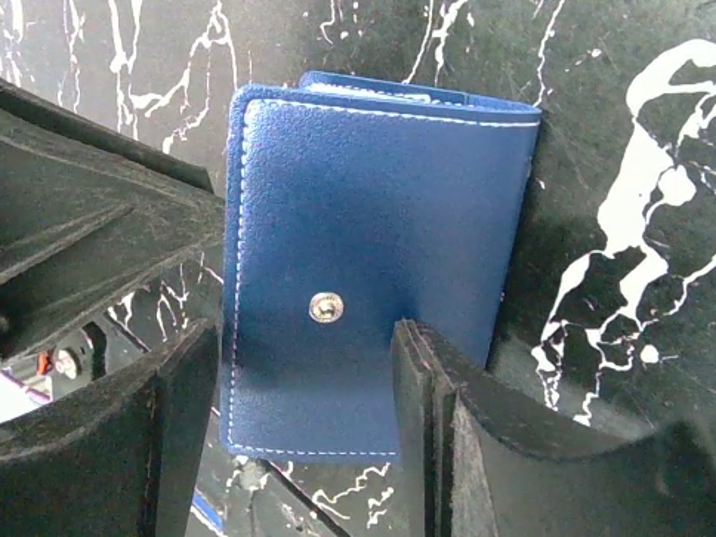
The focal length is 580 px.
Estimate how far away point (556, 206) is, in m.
0.150
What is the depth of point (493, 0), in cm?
14.5
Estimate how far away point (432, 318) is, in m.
0.151
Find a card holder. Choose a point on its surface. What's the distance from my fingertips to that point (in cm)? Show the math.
Where the fingertips would meet: at (303, 330), depth ≈ 14.9 cm
Card holder: at (375, 191), depth ≈ 13.5 cm
Ahead = object depth - fingertip depth = 13.5 - 14.9 = -1.4 cm
Right of the fingertips ≈ 1.7 cm
Down from the fingertips ≈ -3.4 cm
Distance = √(ahead² + right² + down²) = √((-1.4)² + 1.7² + (-3.4)²) = 4.1 cm
